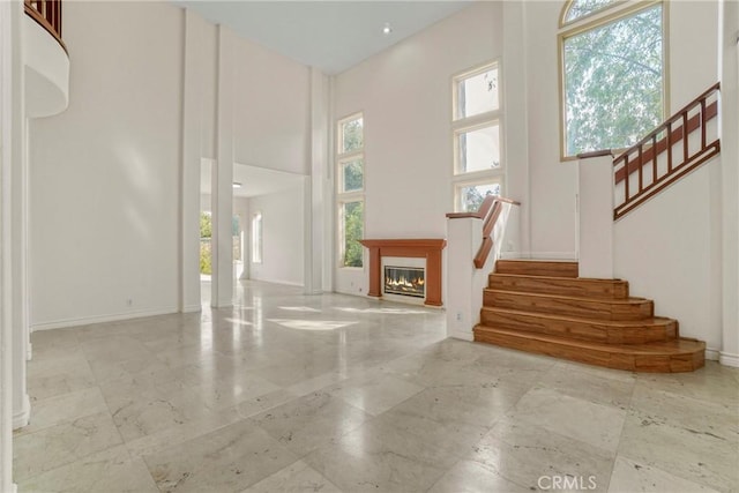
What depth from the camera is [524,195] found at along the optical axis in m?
5.27

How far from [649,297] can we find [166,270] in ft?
22.5

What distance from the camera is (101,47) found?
5.16 metres

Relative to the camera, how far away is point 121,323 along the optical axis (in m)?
5.03

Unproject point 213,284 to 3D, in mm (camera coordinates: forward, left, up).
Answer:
(6379, 2971, -724)

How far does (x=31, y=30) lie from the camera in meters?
2.62

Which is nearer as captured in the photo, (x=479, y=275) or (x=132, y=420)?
(x=132, y=420)

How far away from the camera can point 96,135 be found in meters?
5.10

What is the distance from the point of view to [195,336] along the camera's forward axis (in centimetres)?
426

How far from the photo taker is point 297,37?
6926 millimetres

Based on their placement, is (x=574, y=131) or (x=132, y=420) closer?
(x=132, y=420)

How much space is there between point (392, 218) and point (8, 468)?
637 cm

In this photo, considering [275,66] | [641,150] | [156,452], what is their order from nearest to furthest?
[156,452], [641,150], [275,66]

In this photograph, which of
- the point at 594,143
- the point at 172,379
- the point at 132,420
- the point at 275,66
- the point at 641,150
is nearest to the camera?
the point at 132,420

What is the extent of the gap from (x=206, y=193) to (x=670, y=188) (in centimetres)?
1088

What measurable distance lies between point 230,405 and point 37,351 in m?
2.93

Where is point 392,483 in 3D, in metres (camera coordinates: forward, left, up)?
(1.59, -0.11, -1.12)

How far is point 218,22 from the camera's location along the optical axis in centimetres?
637

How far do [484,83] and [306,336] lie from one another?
5236 millimetres

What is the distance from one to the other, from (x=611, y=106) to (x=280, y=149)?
6.11 metres

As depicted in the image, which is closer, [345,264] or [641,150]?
[641,150]

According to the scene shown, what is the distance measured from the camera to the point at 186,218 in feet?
19.5

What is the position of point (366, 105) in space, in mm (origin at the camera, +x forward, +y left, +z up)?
(7738, 66, 3245)
